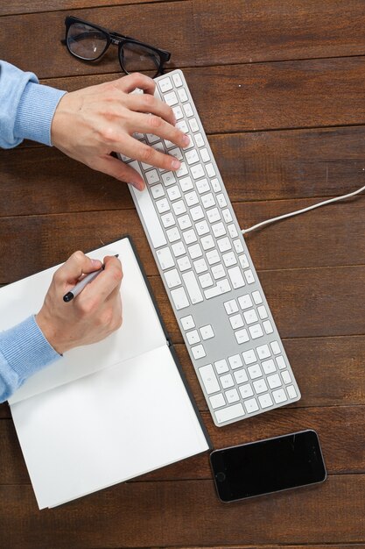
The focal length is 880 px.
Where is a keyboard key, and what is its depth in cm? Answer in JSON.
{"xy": [149, 214], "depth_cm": 107.8}
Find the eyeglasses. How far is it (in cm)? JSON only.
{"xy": [101, 41], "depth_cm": 110.2}
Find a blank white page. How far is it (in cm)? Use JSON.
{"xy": [108, 427], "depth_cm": 107.4}
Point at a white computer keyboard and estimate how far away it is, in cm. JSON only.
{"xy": [210, 273], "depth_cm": 106.9}
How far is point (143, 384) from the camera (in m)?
1.075
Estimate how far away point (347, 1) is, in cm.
108.7
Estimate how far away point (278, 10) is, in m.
1.094
